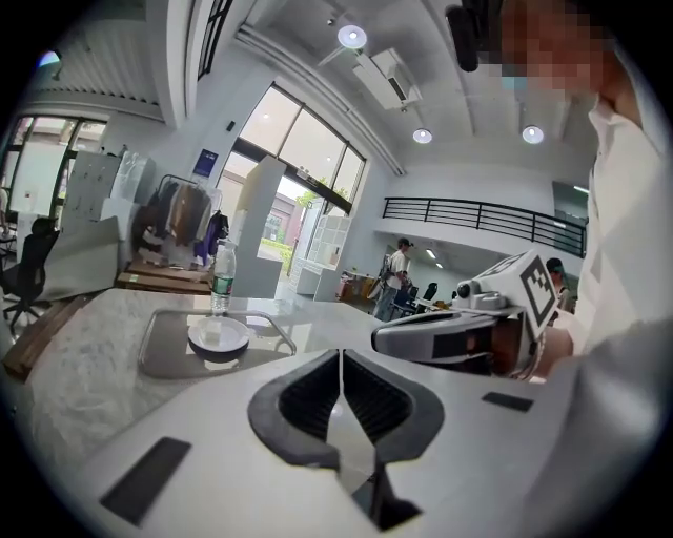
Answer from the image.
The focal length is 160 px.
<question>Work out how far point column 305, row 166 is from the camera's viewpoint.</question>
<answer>The depth of point column 305, row 166 is 3.43 meters.</answer>
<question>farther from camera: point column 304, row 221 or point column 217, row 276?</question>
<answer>Comparing how far point column 304, row 221 and point column 217, row 276 are from the camera, the farther is point column 304, row 221.</answer>
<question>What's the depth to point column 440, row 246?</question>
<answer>From the viewpoint of this photo, point column 440, row 246 is 4.61 meters away.</answer>
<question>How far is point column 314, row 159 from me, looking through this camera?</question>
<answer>From the look of it, point column 314, row 159 is 3.53 meters from the camera.</answer>
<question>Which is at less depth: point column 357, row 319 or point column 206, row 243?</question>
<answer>Of the two, point column 357, row 319 and point column 206, row 243, the one nearest the camera is point column 357, row 319.</answer>
